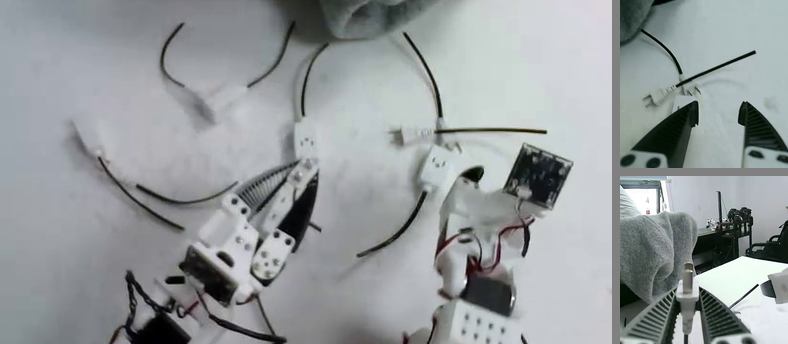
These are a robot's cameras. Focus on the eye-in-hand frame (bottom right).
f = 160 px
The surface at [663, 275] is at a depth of 35.7 cm.
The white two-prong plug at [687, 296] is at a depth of 11.2 cm.
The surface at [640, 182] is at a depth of 240.0 cm.
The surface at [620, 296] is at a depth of 39.5 cm.
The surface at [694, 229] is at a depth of 48.3 cm.
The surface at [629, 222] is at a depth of 35.9 cm.
